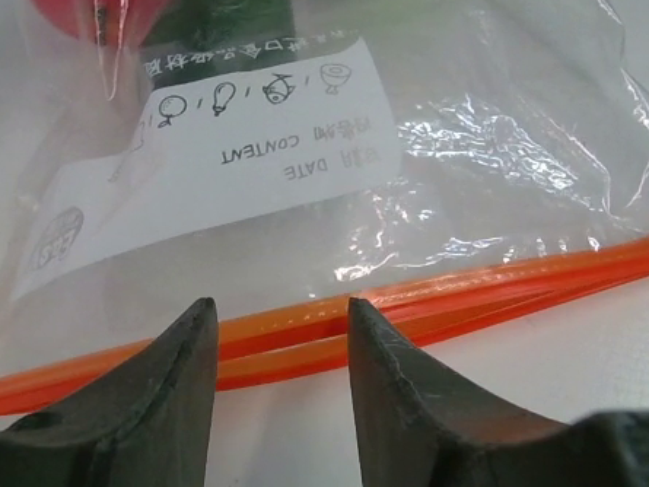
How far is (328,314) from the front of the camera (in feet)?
0.519

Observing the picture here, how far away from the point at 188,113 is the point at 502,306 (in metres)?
0.113

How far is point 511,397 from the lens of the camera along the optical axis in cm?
18.4

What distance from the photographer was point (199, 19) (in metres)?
0.210

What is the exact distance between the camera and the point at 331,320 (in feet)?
0.519

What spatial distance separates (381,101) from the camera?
0.183 m

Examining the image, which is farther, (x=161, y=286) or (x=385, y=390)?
(x=161, y=286)

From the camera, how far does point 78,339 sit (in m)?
0.214

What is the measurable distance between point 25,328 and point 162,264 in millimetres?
66

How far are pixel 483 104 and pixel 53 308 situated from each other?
192 mm

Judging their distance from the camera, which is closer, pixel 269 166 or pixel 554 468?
pixel 554 468

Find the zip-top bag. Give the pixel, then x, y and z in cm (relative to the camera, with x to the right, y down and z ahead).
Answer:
(505, 113), at (7.2, -5.2, 23.0)

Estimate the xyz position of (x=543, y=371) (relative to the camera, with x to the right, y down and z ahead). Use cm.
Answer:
(7.0, 4.1, 18.6)

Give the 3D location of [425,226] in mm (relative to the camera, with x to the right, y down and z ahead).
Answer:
(37, -6, 212)

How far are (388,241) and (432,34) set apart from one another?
4.18 inches

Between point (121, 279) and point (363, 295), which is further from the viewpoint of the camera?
point (121, 279)

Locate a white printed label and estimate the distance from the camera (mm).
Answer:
[213,164], 169 mm

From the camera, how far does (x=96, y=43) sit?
273 mm

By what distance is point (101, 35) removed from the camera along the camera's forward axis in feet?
0.870
